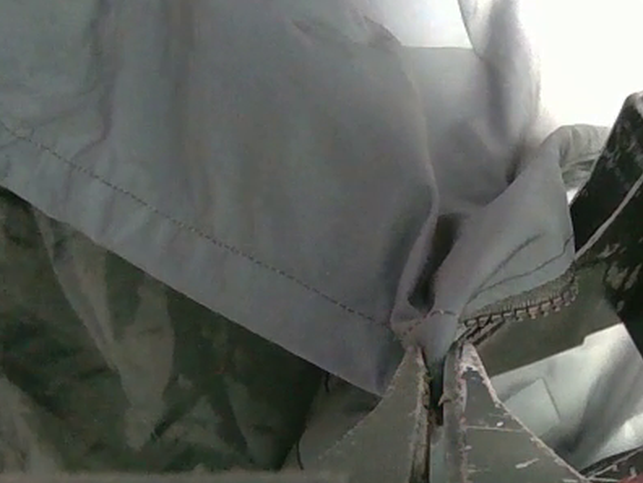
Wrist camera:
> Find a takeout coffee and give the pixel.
Can't see any takeout coffee
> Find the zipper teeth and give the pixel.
x=525, y=309
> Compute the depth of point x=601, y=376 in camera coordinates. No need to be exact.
39 cm
